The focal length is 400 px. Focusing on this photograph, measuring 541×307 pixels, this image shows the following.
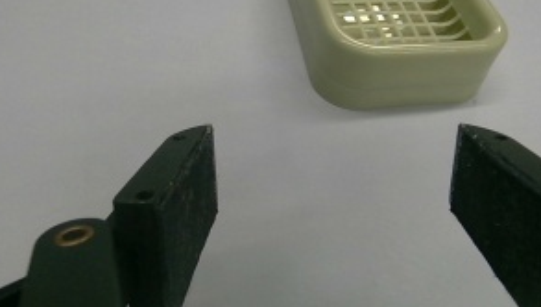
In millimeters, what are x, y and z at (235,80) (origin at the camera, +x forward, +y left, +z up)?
(184, 16, 34)

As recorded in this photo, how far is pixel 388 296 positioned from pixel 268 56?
0.120 m

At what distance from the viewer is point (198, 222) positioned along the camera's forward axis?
89 millimetres

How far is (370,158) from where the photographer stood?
0.539 feet

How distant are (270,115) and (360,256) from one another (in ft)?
0.228

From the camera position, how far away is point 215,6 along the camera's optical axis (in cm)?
21.3

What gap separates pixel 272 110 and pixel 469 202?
10.0 centimetres

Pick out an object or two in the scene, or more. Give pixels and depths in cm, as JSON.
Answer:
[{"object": "pale green soap dish", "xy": [392, 10], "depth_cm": 20.0}]

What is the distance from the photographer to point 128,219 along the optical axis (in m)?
0.069

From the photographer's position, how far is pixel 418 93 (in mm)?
175

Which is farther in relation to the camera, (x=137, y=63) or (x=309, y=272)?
(x=137, y=63)

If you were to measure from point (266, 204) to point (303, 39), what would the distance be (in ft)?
0.286

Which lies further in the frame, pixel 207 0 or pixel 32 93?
pixel 207 0

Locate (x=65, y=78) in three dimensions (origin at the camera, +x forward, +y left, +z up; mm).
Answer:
(179, 90, 33)

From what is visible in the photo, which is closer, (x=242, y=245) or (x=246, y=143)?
(x=242, y=245)

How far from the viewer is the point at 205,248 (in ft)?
0.462

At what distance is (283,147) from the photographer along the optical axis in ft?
0.542

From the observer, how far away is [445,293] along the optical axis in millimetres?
136
